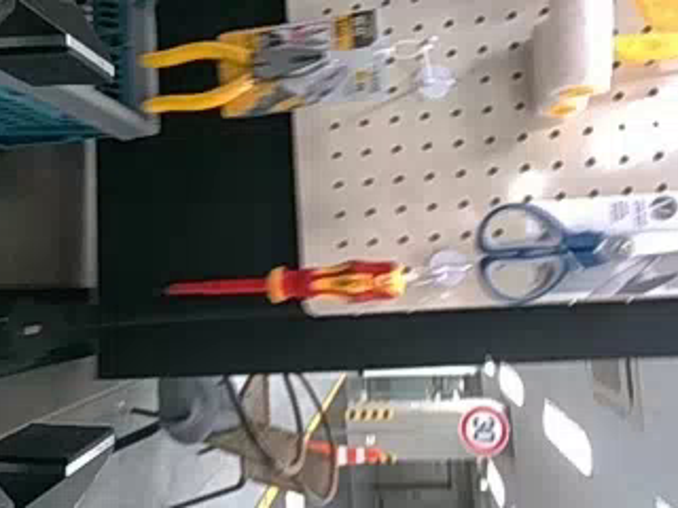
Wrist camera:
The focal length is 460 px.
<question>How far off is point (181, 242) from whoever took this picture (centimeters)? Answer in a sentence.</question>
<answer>Point (181, 242) sits 52.1 centimeters from the camera.</answer>
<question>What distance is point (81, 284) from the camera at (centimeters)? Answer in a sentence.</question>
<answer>Point (81, 284) lies at roughly 52.4 centimeters from the camera.</answer>
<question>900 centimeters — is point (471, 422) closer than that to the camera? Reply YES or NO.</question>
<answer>YES</answer>
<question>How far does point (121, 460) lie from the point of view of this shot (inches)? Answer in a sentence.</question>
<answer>Looking through the camera, point (121, 460) is about 70.2 inches away.</answer>
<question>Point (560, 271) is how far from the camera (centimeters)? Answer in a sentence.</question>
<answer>Point (560, 271) sits 33.5 centimeters from the camera.</answer>
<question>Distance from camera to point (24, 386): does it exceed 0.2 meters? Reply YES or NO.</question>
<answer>YES</answer>
